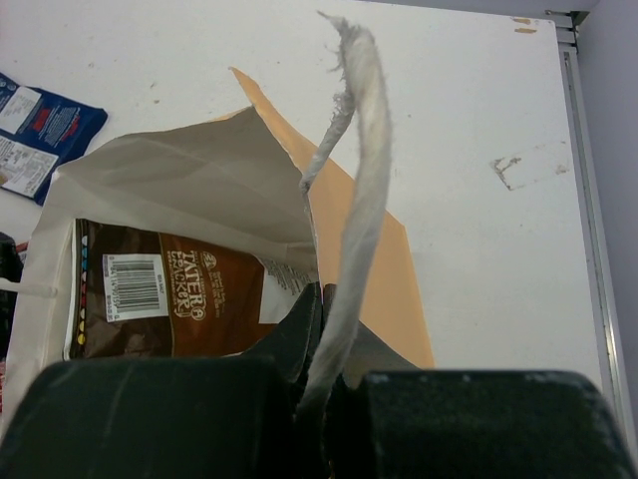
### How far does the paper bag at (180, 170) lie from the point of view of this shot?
Approximately 22 centimetres.

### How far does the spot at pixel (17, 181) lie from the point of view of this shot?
Approximately 44 centimetres.

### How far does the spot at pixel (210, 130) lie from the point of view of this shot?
Approximately 20 centimetres.

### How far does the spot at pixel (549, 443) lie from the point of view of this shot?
Approximately 3 centimetres.

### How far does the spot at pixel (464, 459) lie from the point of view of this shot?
Approximately 3 centimetres.

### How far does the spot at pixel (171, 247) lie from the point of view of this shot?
Approximately 25 centimetres.

